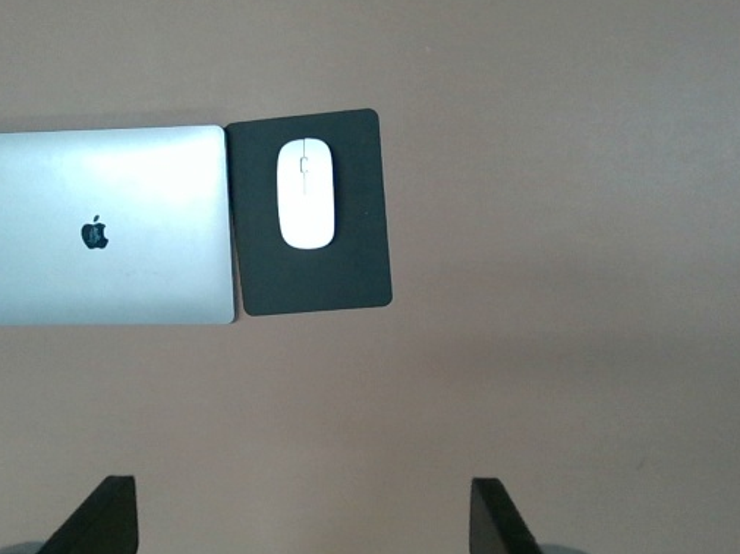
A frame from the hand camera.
Figure out the length of the white mouse at x=306, y=169. Answer: about 111 mm
will need to grip the white mouse at x=306, y=169, how wide is it Answer: about 58 mm
